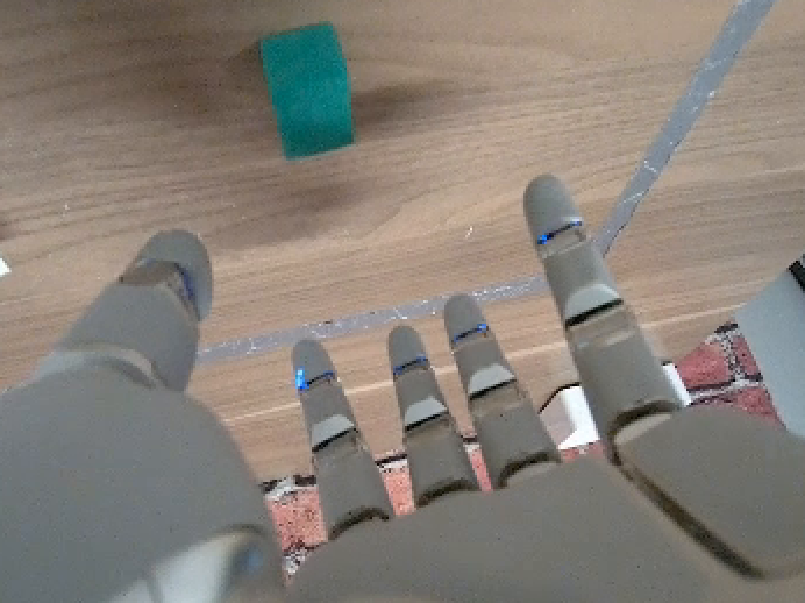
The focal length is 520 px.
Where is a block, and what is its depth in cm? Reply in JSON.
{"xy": [305, 89], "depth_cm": 16.2}
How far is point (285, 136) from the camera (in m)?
0.171
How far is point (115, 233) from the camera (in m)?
0.222
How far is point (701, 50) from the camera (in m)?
0.219
